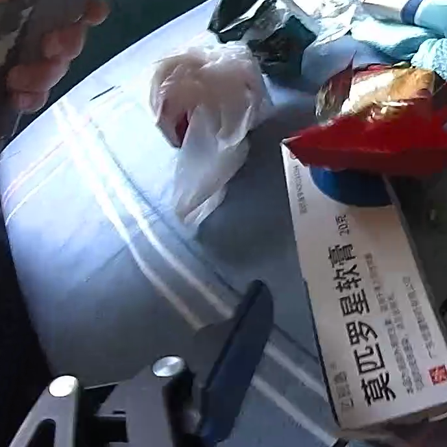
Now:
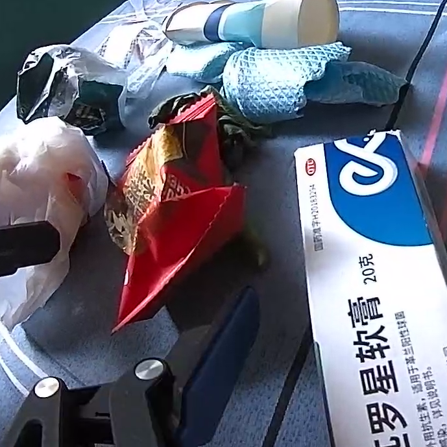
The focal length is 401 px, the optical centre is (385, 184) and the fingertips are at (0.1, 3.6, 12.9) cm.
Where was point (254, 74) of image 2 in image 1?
out of view
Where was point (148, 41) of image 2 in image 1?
[329, 4]
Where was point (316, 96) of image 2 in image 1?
out of view
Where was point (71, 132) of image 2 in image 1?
[252, 59]
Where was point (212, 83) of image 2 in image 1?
[403, 59]
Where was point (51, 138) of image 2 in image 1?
[237, 55]
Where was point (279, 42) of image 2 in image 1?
out of view
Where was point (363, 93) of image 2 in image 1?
out of view
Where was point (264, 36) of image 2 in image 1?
out of view
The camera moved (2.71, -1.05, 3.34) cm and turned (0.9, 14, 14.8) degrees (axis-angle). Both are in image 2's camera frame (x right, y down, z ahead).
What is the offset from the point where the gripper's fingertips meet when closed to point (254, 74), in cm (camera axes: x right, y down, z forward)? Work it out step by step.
Match in image 1: out of view, so can't triangulate
Depth by eye ~ 17.8 cm
Right of the camera ~ -6.2 cm
Down from the camera ~ -5.2 cm
From the fingertips = (right, down, depth) - fingertips = (-6.2, -5.2, 17.8) - (0.1, 3.6, 12.9) = (-6.3, -8.8, 4.9) cm
Is that point where the fingertips would close? no
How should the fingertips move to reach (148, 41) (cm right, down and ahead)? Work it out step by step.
Match in image 1: (329, 4)
Lens distortion: too large to triangulate
Depth by eye ~ 23.4 cm
Right of the camera ~ -16.7 cm
Down from the camera ~ -10.0 cm
From the fingertips = (right, down, depth) - fingertips = (-16.7, -10.0, 23.4) - (0.1, 3.6, 12.9) = (-16.8, -13.6, 10.5) cm
Is that point where the fingertips would close? no
